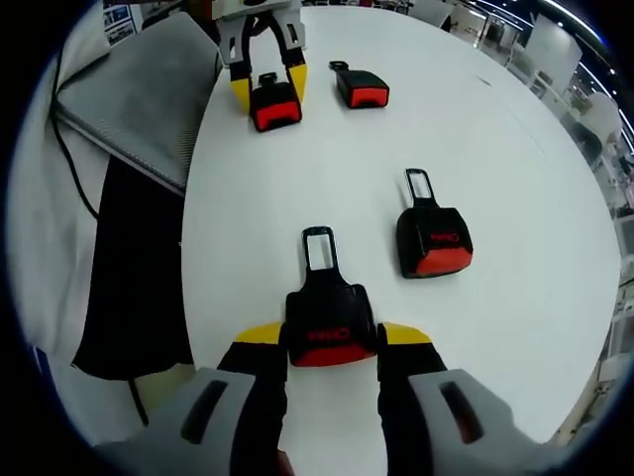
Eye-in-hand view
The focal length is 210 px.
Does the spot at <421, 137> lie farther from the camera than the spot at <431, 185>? Yes.
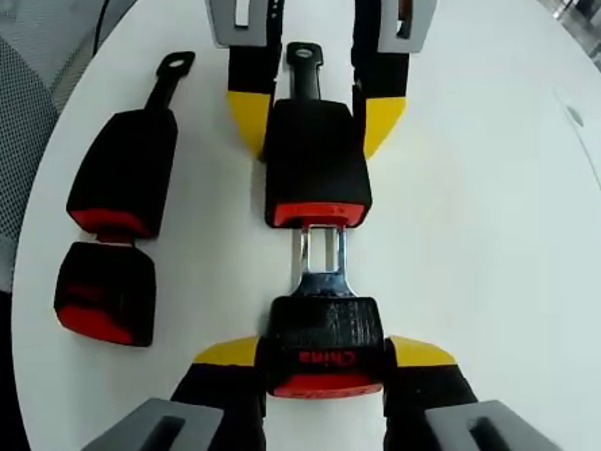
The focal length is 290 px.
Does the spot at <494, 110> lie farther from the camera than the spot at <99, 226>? Yes.
